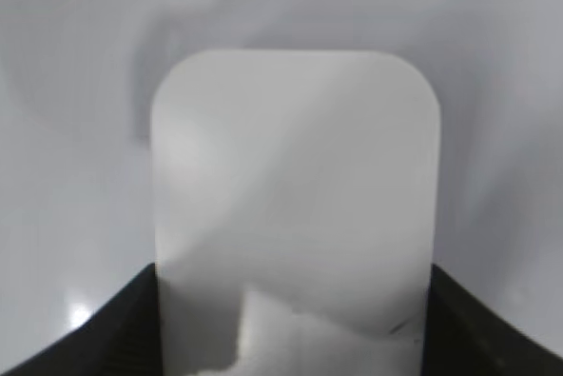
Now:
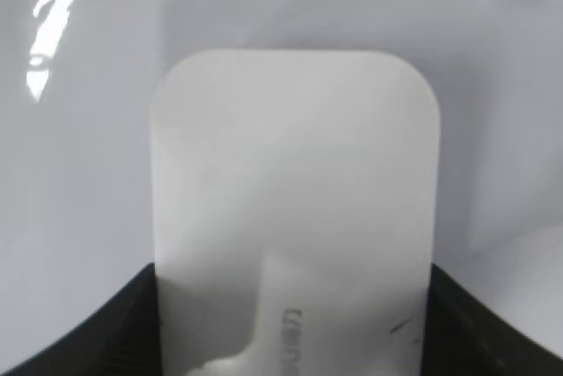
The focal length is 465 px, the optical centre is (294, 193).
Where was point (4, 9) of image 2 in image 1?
out of view
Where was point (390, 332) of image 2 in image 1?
moved
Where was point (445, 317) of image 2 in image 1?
on the gripper
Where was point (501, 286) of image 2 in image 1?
out of view
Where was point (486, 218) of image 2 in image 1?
out of view
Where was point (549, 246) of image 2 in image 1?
out of view
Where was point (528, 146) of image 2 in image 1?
out of view
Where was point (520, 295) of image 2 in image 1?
out of view
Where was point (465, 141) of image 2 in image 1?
out of view
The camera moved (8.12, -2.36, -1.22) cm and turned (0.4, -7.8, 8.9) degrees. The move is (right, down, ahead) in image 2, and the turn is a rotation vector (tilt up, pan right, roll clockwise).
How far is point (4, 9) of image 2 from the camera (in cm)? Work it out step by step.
In image 1: out of view, so can't triangulate
Depth ≈ 12.0 cm
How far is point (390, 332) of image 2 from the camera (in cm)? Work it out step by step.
In image 1: it moved, so can't triangulate
Depth ≈ 10.4 cm
